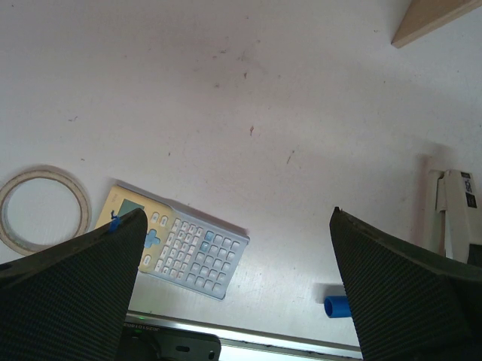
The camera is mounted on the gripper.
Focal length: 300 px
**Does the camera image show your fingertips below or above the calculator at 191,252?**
above

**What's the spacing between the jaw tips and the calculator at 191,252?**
196 mm

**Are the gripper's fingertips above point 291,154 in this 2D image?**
no

